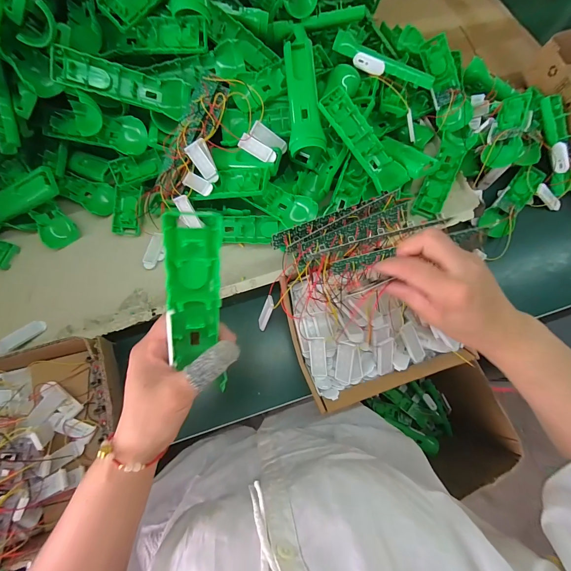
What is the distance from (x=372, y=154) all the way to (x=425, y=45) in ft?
0.762

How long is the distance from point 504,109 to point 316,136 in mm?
332

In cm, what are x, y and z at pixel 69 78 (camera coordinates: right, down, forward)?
(-26.0, -25.0, 35.3)

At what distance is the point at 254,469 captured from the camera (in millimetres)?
355

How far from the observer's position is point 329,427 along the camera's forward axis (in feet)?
1.381

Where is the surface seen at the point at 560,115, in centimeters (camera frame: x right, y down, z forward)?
(42.7, -26.4, 45.5)

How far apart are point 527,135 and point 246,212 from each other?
1.458 ft

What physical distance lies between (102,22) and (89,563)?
578 mm

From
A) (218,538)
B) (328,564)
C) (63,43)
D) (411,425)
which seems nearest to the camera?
(328,564)

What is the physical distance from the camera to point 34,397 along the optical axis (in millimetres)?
358

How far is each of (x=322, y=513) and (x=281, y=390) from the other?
0.314 meters

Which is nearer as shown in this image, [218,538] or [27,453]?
[218,538]

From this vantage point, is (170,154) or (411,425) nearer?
(170,154)

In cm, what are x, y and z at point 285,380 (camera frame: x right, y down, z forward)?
(0.0, 17.3, 53.5)

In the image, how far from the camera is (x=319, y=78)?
43.2 centimetres

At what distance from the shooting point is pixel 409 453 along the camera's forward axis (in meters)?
0.379

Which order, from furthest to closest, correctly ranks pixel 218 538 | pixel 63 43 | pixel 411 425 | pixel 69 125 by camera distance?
pixel 411 425, pixel 69 125, pixel 63 43, pixel 218 538

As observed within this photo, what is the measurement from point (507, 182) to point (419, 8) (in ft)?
1.450

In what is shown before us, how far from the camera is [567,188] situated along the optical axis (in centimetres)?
47.1

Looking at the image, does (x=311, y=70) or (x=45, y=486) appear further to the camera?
(x=311, y=70)

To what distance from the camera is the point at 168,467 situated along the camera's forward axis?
0.428m

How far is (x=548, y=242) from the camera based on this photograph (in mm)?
490

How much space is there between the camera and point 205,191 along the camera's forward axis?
39.2cm
